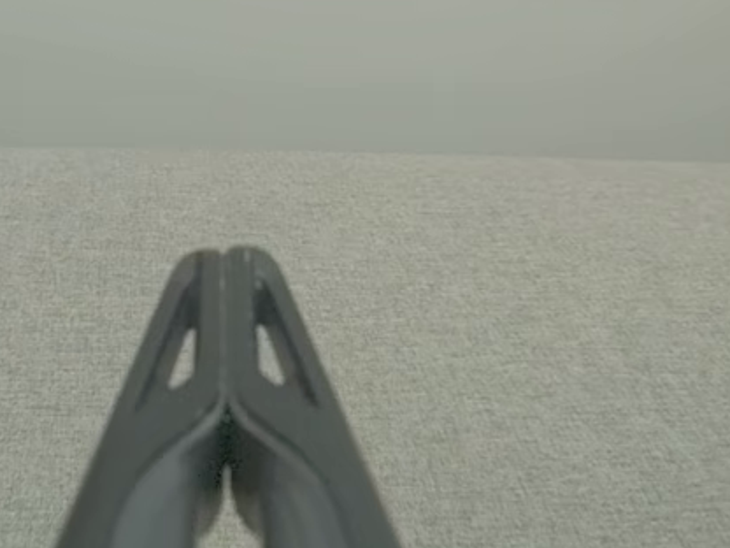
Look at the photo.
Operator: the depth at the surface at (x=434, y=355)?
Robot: About 33 centimeters.
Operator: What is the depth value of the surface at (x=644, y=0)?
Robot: About 70 centimeters.
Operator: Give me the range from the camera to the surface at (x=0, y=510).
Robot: About 24 centimeters.
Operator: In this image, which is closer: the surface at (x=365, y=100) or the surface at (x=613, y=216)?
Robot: The surface at (x=613, y=216).
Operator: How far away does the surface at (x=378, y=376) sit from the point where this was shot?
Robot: About 31 centimeters.
